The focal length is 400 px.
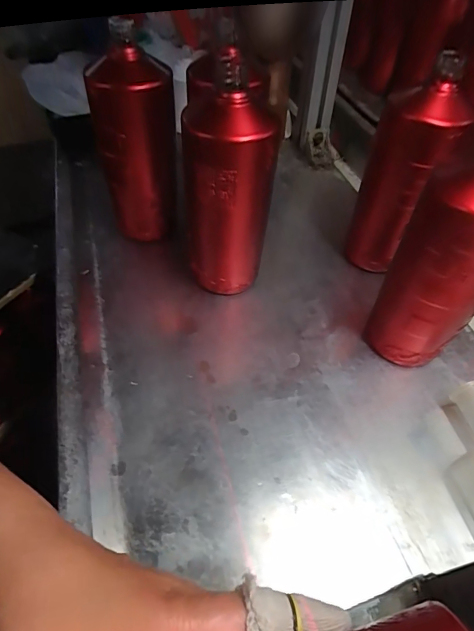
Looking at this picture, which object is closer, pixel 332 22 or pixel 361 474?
pixel 361 474

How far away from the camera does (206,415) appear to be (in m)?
0.35

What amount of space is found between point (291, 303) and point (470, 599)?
0.918ft

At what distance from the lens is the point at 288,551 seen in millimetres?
281

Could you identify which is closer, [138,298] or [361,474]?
[361,474]

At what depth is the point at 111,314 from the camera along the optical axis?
0.41 metres

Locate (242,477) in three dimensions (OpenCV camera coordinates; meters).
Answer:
(0.004, 0.129, 0.314)

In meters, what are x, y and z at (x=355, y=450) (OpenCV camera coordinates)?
(0.102, 0.115, 0.339)

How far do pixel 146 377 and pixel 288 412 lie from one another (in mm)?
134

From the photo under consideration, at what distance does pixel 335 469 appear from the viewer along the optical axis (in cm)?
32.5

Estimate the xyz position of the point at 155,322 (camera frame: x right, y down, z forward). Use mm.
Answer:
(-85, 7, 414)

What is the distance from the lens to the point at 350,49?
2.704 ft

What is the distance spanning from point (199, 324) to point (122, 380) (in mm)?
94

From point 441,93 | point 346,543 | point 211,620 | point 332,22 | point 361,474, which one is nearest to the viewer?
point 211,620

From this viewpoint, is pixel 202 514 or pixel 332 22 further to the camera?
pixel 332 22

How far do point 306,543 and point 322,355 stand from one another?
0.17m

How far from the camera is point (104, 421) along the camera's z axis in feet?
1.10

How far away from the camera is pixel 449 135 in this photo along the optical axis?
0.36m

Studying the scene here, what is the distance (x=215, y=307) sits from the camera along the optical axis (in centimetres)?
42.5

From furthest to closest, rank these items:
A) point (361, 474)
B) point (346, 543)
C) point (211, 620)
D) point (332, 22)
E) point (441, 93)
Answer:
point (332, 22) > point (441, 93) > point (361, 474) > point (346, 543) > point (211, 620)

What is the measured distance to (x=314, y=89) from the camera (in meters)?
0.62

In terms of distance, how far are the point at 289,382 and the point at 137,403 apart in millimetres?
140

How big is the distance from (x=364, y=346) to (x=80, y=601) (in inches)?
12.77
